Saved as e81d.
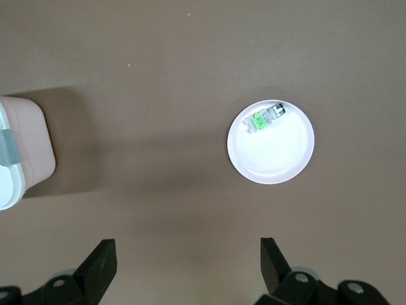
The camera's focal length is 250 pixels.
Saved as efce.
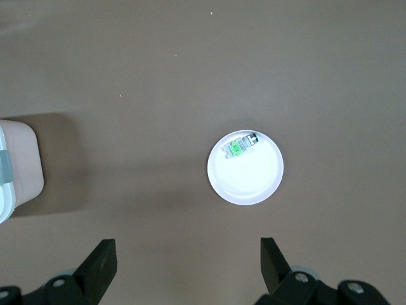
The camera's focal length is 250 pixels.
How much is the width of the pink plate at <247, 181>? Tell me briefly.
18.6 centimeters or so.
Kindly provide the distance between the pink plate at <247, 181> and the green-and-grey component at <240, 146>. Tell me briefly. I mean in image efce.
9.7 centimeters or so.
